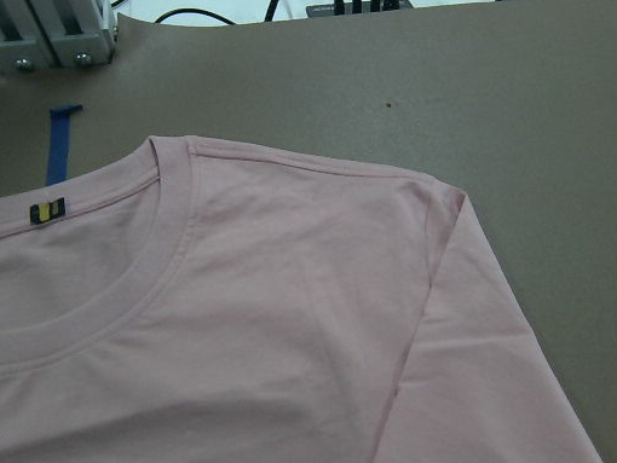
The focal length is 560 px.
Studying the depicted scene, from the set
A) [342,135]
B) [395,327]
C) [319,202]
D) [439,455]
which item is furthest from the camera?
[342,135]

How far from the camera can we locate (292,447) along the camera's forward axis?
0.24m

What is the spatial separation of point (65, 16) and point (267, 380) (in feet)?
0.71

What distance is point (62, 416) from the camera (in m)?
0.24

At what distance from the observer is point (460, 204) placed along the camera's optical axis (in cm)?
29.4

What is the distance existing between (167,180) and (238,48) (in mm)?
103

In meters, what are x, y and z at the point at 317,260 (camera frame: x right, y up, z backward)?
(0.005, -0.014, -0.277)

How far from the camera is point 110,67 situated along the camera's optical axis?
331 mm

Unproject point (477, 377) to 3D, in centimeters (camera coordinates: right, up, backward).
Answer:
(7.6, -6.6, -25.2)

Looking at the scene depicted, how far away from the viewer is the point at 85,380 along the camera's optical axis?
0.813 feet

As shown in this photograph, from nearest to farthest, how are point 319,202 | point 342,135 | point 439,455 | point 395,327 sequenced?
point 439,455 < point 395,327 < point 319,202 < point 342,135

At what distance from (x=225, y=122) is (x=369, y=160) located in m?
0.08

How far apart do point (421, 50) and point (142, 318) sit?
0.754ft

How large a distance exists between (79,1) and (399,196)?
196 millimetres

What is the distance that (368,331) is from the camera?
26.1 cm

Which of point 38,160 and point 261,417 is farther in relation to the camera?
point 38,160

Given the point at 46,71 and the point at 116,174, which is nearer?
the point at 116,174

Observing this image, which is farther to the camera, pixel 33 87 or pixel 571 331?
pixel 33 87

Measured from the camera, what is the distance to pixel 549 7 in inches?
14.49

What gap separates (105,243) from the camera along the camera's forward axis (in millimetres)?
279

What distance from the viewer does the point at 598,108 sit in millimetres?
328

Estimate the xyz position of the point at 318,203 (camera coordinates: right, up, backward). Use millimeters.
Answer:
(5, 15, -292)

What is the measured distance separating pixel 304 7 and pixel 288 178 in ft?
0.90
